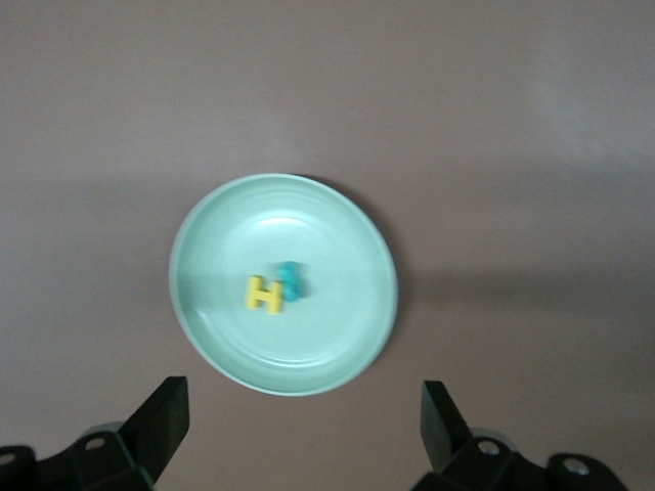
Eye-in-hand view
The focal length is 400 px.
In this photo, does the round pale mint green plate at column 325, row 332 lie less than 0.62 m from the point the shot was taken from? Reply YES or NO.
YES
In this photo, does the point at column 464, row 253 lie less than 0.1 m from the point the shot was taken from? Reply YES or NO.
NO
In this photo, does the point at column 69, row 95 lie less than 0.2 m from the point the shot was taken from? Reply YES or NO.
NO
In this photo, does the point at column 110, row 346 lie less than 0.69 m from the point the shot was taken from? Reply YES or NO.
YES
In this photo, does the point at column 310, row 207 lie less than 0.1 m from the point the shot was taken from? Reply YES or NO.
NO
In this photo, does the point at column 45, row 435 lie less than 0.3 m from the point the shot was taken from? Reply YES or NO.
NO
